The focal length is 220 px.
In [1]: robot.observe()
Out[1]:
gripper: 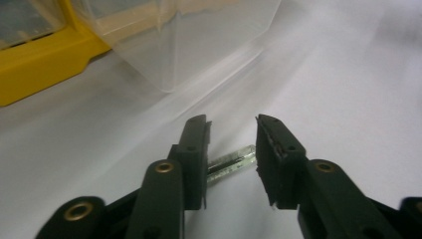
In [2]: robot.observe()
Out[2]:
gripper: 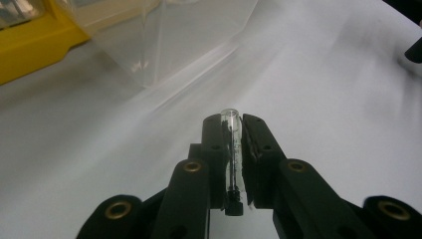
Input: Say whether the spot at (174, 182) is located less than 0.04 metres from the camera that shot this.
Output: No.
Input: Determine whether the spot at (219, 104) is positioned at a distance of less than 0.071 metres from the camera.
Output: No.
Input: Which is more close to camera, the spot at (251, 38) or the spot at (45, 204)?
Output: spot at (45, 204)
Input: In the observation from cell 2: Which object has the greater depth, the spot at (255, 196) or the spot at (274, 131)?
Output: spot at (274, 131)
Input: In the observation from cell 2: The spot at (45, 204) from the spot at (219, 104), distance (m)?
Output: 0.13
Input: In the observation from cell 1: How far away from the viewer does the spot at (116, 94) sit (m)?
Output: 0.15
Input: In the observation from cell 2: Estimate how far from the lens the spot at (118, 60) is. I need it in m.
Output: 0.17
